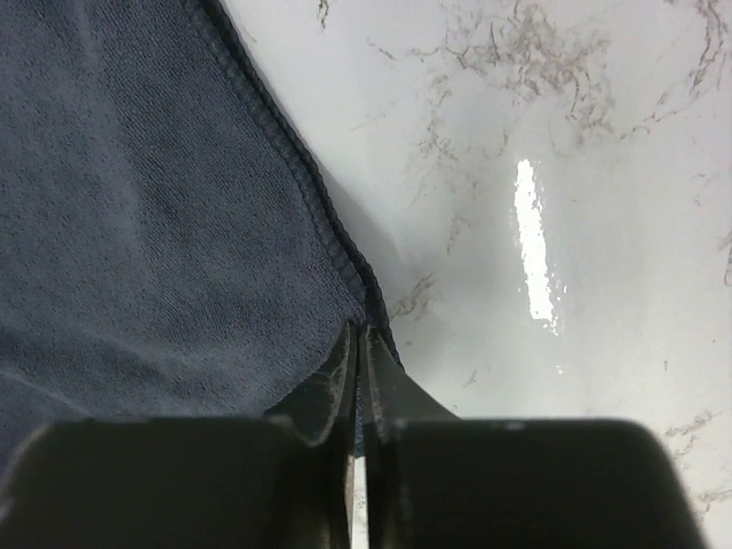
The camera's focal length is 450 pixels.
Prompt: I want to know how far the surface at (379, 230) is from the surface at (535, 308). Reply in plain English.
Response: Estimated: 6.2 cm.

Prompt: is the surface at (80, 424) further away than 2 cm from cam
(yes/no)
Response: Yes.

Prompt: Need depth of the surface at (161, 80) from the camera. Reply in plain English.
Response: I'd estimate 14.7 cm.

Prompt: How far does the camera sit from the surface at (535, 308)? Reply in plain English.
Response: Maybe 15.8 cm.

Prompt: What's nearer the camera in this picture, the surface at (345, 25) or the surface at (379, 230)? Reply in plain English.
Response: It looks like the surface at (345, 25) is nearer.

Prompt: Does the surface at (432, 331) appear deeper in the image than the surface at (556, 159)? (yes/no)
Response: Yes.

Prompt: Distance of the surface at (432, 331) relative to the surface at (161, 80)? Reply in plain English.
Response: Looks like 12.9 cm.

